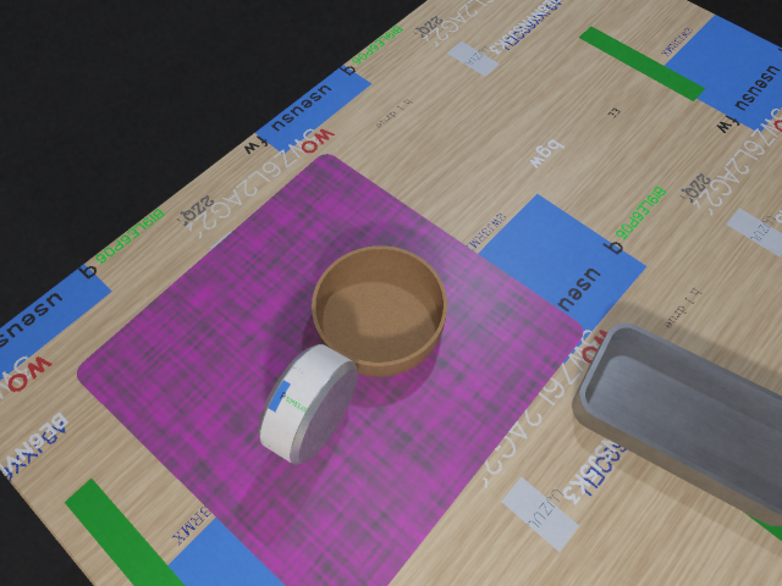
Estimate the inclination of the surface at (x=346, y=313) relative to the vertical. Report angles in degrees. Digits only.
90
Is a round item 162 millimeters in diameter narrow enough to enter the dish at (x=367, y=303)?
No
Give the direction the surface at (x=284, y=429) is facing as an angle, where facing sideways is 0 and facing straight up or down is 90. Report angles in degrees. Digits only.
44
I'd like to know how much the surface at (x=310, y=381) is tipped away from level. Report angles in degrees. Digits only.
6
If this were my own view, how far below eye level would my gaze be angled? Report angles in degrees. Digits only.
62
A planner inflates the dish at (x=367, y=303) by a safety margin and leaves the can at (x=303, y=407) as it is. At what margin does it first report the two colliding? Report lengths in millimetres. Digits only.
5
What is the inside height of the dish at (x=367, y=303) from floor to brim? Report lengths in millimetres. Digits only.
29
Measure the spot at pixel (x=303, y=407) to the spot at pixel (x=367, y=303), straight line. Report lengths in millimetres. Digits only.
149
